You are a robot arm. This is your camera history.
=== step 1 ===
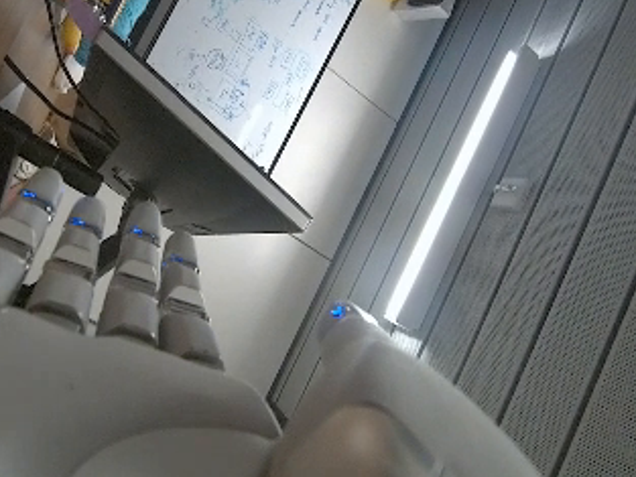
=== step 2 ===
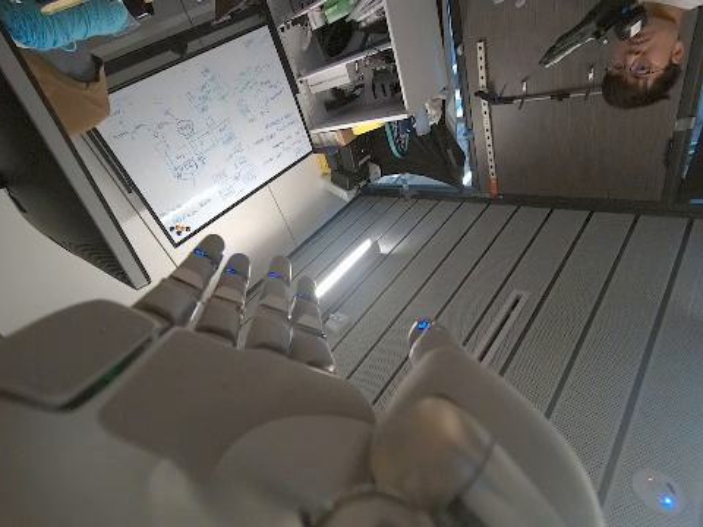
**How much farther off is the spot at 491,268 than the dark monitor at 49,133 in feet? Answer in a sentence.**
It's 4.6 feet farther away.

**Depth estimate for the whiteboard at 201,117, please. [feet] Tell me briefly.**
Maybe 5.9 feet.

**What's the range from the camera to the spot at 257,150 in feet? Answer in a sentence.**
It's roughly 6.7 feet from the lens.

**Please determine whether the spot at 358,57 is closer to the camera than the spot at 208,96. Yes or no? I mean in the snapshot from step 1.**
No.

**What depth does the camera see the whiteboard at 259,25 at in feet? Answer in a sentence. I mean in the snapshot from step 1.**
I'd say 6.7 feet.

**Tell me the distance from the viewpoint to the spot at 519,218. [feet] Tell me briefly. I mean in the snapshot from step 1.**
About 6.1 feet.

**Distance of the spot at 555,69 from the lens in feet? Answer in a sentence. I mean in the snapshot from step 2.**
I'd say 5.3 feet.

